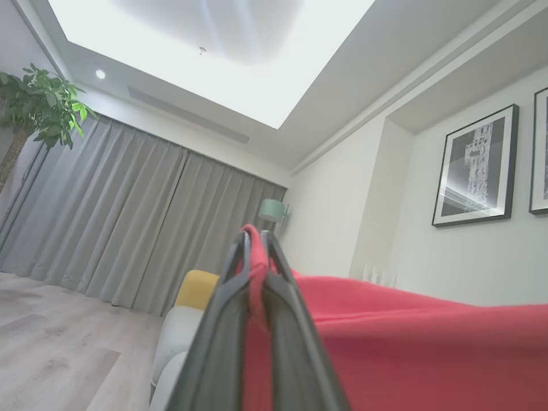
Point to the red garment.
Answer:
[430,342]

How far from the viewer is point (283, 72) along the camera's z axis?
2333mm

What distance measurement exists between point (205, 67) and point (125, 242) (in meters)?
2.099

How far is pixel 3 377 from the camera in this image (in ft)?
3.472

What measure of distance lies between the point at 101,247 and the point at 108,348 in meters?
1.611

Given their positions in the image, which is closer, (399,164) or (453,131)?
(453,131)

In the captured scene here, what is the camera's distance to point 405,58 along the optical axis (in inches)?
74.23

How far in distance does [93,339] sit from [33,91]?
7.117 ft

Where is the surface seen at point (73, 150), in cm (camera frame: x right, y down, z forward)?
(-236.5, -65.6, 311.7)

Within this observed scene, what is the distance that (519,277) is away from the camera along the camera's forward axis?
116.9 cm

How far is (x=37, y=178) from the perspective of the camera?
2937 mm

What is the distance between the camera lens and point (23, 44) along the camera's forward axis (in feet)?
7.504

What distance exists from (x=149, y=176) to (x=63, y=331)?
202.8 centimetres

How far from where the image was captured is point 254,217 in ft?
12.165

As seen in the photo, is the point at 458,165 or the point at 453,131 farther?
the point at 453,131

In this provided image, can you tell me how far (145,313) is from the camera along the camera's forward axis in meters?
2.972

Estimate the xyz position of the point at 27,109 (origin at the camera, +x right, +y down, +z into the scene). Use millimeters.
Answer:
(-2119, -837, 2225)

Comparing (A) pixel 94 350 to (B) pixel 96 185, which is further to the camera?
(B) pixel 96 185
